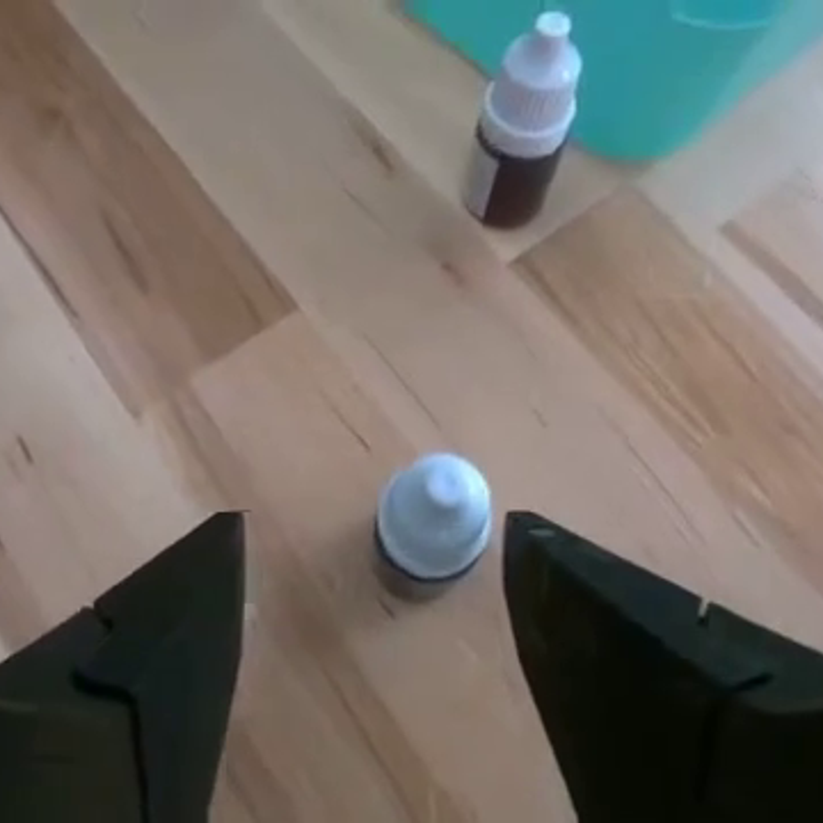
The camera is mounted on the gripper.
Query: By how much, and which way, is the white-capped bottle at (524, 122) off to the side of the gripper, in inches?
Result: right by 1.2
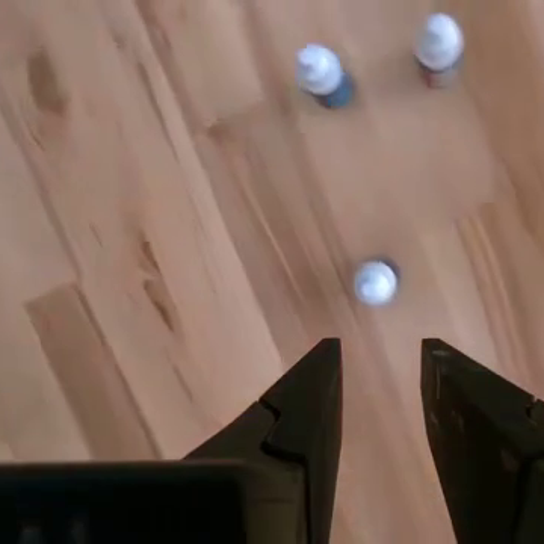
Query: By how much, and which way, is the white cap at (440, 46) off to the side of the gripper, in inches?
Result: right by 1.1
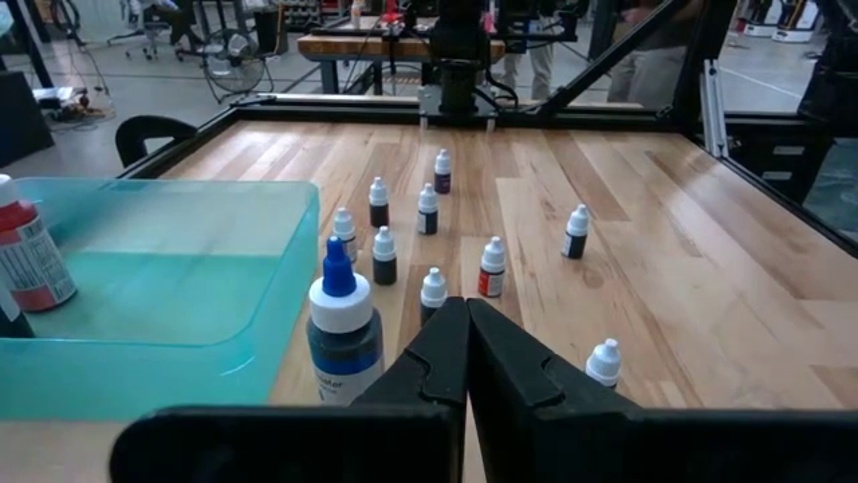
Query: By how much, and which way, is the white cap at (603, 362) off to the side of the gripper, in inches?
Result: right by 3.3
